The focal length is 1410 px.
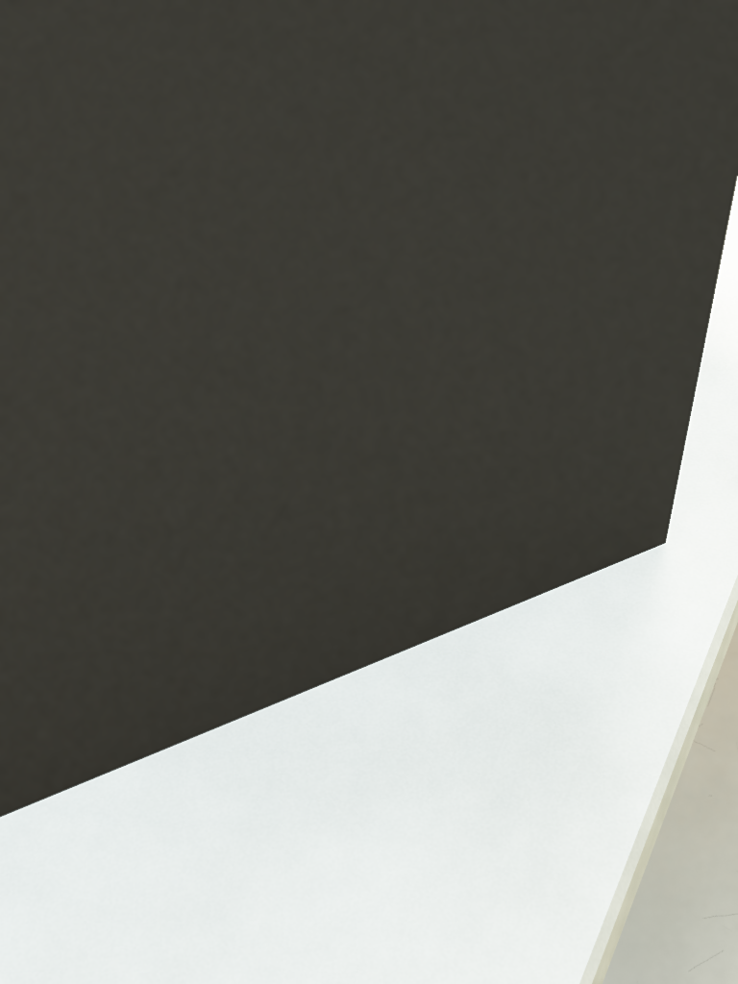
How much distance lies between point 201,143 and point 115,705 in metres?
0.124

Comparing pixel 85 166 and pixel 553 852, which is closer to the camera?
pixel 85 166

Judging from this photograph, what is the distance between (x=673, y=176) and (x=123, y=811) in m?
0.170

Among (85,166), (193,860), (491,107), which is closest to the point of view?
(85,166)

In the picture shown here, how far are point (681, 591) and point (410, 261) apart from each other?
128 mm

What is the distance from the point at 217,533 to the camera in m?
0.274

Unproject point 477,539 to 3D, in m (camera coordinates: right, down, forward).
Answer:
(0.024, 0.011, 0.314)

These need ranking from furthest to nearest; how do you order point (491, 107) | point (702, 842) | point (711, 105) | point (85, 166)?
point (702, 842)
point (711, 105)
point (491, 107)
point (85, 166)

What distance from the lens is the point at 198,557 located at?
275 millimetres

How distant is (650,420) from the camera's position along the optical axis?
318mm

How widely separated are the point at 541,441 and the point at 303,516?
5.7 cm

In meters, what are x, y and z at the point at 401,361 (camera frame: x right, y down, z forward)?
(0.006, -0.025, 0.269)

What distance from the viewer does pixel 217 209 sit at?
0.746ft

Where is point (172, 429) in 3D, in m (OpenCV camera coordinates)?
(-0.035, -0.011, 0.252)

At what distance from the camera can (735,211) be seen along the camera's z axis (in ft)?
1.524

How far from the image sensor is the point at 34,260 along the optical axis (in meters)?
0.217

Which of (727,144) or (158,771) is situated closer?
(727,144)

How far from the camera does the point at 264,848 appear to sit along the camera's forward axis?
289 mm

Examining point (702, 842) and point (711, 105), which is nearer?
point (711, 105)

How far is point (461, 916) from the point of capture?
0.277m

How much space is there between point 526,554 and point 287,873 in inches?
3.62

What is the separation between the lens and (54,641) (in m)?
0.270

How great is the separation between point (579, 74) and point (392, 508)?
0.313 feet
